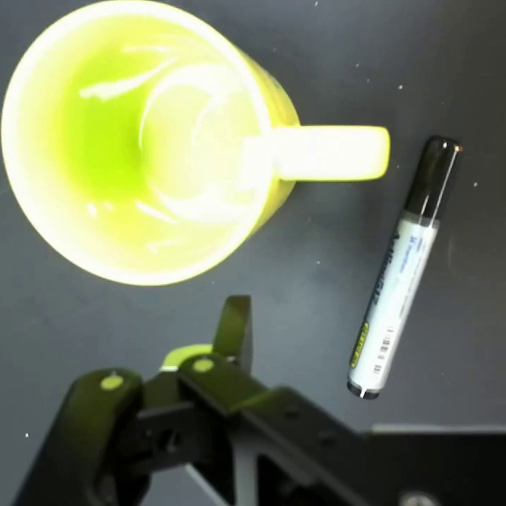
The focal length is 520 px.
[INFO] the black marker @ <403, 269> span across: 1.8 centimetres
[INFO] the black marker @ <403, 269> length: 12.8 centimetres
